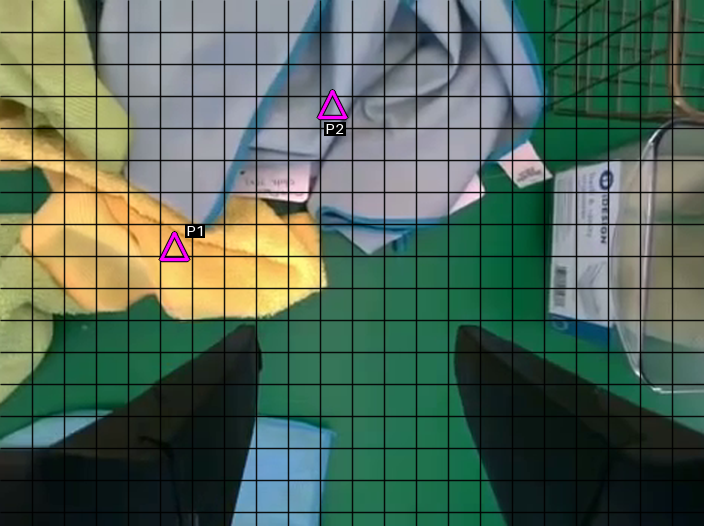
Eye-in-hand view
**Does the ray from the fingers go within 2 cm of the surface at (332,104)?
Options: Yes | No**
No

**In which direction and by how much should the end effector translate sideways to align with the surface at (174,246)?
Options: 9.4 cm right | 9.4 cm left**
9.4 cm left

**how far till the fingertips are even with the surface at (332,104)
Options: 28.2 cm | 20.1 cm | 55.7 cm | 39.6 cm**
20.1 cm

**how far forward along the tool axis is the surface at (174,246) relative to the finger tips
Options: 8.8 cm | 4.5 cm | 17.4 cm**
17.4 cm

